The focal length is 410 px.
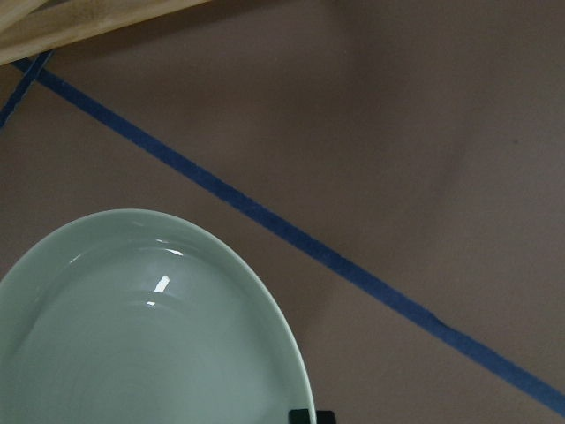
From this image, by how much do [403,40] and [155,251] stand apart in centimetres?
18.1

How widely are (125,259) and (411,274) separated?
0.15 metres

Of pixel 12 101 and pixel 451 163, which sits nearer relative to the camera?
pixel 451 163

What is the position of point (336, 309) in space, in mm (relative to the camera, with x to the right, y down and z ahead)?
(29, 51, 222)

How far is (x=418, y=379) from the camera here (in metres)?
0.21

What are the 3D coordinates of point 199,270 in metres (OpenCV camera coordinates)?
(-0.044, 0.030, 0.216)

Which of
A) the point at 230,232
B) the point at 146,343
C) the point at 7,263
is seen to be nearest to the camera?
the point at 146,343

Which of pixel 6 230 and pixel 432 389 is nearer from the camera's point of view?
pixel 432 389

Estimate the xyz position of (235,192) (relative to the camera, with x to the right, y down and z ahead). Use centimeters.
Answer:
(-2.8, -1.3, 23.9)

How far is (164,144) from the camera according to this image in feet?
0.82

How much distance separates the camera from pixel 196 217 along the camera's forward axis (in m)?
0.24

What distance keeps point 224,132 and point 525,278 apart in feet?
0.60

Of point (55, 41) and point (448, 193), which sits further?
point (55, 41)

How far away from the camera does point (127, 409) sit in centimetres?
20.1

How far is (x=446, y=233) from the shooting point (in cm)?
21.8

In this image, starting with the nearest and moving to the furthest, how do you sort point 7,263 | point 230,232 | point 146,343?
point 146,343 → point 230,232 → point 7,263

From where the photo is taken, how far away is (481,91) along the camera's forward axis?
0.736ft

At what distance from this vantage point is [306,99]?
0.24 m

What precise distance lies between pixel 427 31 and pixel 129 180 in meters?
0.20

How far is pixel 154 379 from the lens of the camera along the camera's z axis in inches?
7.91

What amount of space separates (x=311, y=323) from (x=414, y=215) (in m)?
0.08

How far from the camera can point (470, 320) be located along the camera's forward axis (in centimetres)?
21.1

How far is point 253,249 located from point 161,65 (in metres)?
0.13
